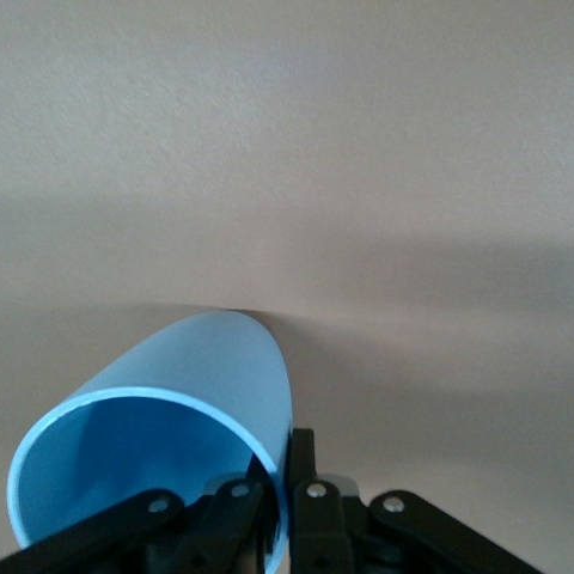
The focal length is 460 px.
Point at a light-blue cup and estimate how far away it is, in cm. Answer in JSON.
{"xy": [176, 417], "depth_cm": 19.6}
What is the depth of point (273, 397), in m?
0.148
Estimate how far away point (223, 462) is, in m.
0.185
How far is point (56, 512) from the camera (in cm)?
13.3
